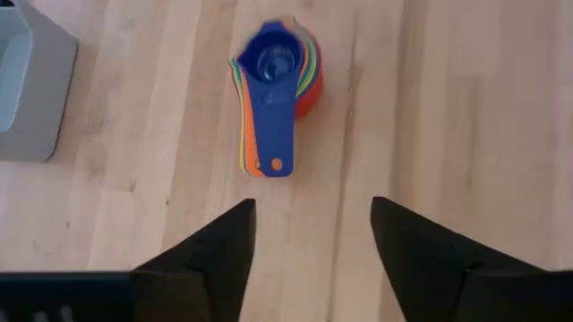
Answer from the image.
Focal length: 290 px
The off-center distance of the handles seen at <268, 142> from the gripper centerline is 0.028 m left.
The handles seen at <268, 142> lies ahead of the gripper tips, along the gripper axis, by 0.137 m.
